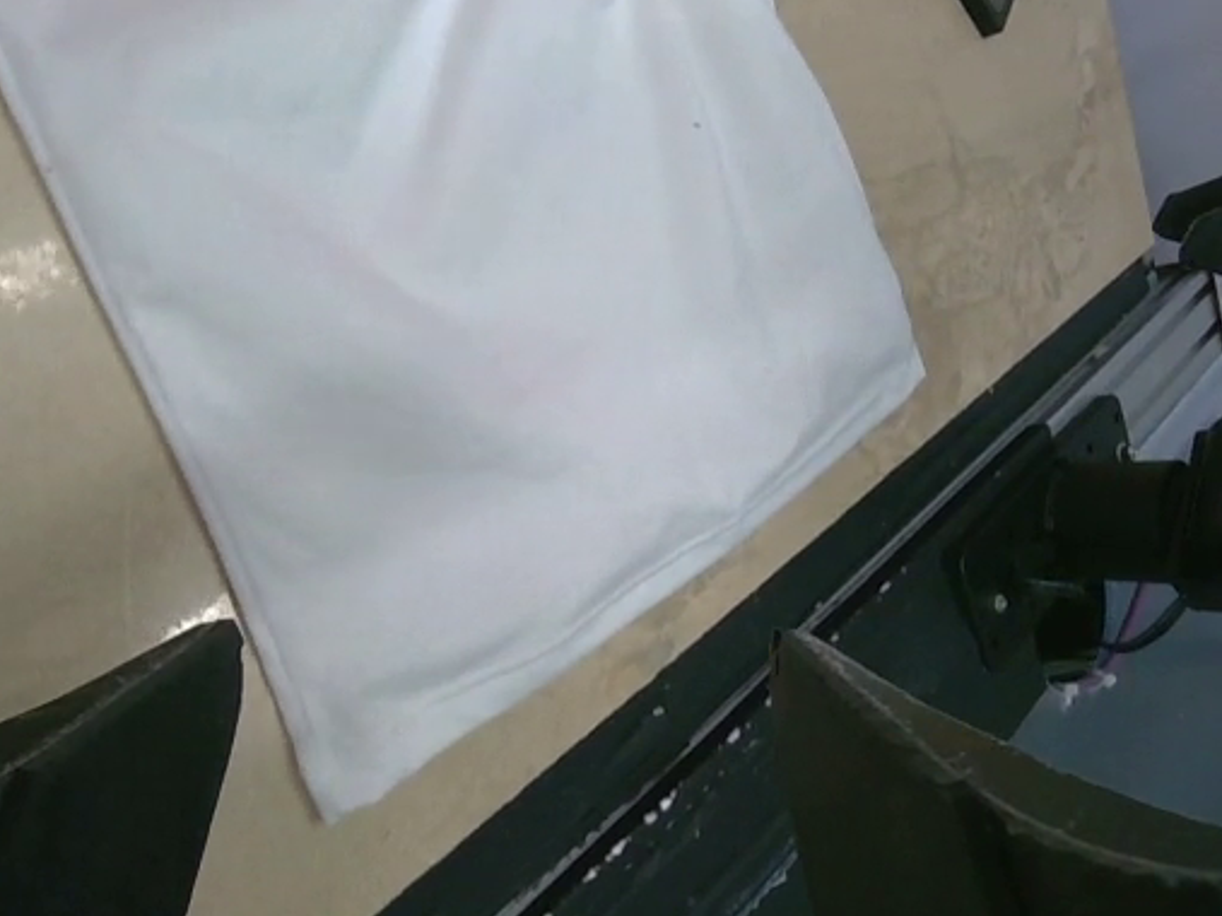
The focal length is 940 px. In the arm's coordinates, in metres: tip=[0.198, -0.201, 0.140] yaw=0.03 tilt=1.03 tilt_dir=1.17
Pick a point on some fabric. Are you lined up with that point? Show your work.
Fabric: at (466, 210)
Spot straight below the gripper: (247, 600)
Error right in the image ≈ 0.067 m
Error up in the image ≈ 0.119 m
Image right, in the arm's axes = (cos(yaw), sin(yaw)) = (cos(0.03), sin(0.03)) = (1.000, 0.030)
Image up, in the arm's axes = (-sin(yaw), cos(yaw)) = (-0.030, 1.000)
Move = error right · image right + error up · image up = 0.067 · (1.000, 0.030) + 0.119 · (-0.030, 1.000) = (0.063, 0.121) m
Goal = tip + move = (0.198, -0.201) + (0.063, 0.121) = (0.261, -0.080) m
Length of the move = √(0.063² + 0.121²) = 0.136 m
Lined up (within 0.02 m)? 0.136 ≥ 0.02, so no
